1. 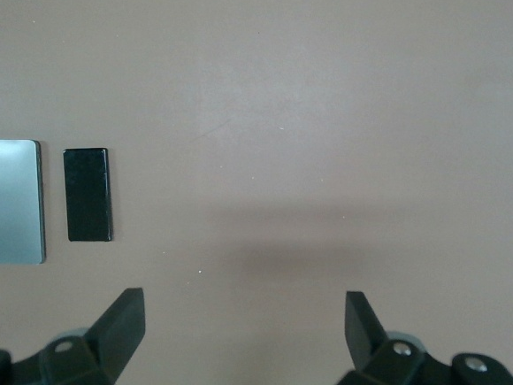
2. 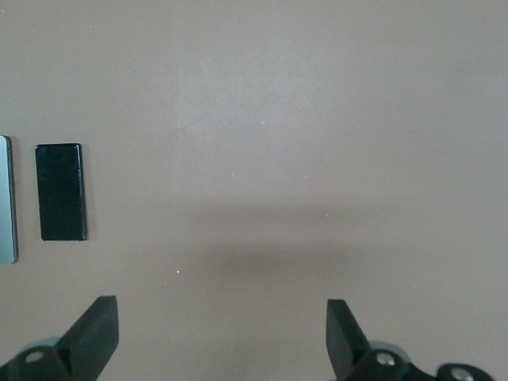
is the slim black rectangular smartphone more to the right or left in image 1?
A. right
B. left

B

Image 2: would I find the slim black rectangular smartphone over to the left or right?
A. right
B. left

B

